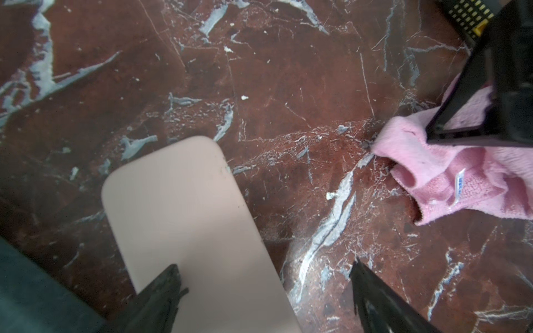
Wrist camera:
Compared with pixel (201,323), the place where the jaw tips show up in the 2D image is higher.
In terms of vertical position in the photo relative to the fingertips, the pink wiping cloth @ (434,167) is further up.
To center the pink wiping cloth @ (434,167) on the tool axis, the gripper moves 13.0cm right and 2.1cm up.
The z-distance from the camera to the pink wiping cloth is 14.5cm.
